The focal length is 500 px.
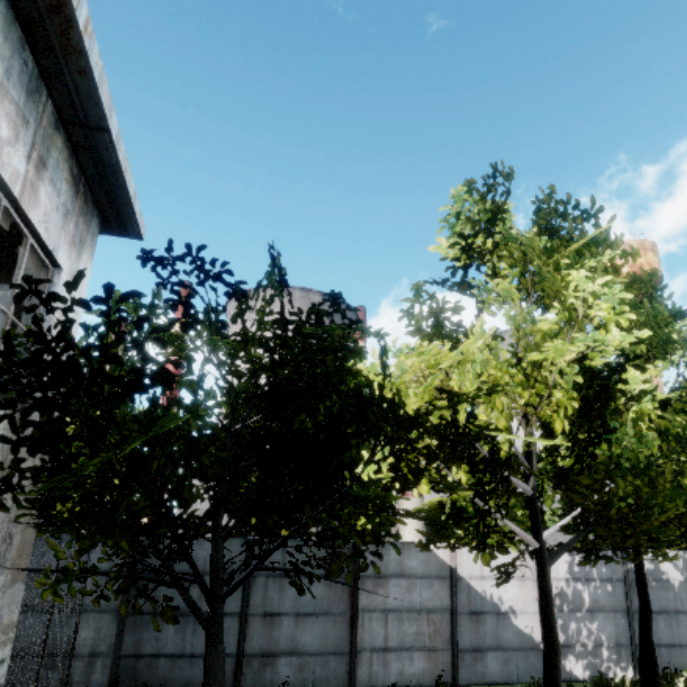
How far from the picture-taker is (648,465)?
22.5 ft

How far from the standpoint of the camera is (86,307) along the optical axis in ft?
14.1

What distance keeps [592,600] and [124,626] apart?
1317cm

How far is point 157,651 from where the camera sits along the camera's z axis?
1174 centimetres

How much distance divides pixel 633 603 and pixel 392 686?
841cm

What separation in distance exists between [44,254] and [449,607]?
12.8 metres

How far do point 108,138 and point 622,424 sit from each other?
954 centimetres

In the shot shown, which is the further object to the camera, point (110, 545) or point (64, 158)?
point (64, 158)

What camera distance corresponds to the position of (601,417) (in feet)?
21.8

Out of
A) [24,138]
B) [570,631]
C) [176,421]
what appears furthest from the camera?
[570,631]

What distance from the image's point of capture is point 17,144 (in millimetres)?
7212

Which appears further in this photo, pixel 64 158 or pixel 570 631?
pixel 570 631

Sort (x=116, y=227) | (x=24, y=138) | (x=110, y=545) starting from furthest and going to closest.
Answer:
1. (x=116, y=227)
2. (x=24, y=138)
3. (x=110, y=545)

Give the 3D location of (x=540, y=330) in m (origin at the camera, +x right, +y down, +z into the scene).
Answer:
(3.06, -0.16, 7.63)

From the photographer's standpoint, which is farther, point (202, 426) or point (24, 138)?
point (24, 138)

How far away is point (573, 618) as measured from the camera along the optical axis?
13.9 m

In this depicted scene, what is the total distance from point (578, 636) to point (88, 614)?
13446 millimetres

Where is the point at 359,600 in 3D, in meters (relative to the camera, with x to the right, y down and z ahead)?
(0.46, 7.05, 13.03)

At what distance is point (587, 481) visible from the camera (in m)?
7.40

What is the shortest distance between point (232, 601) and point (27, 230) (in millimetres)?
9601

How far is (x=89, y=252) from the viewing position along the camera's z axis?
10287mm

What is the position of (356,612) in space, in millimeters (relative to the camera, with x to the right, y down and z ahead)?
(368, 7269, 12786)

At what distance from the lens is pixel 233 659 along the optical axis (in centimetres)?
1197
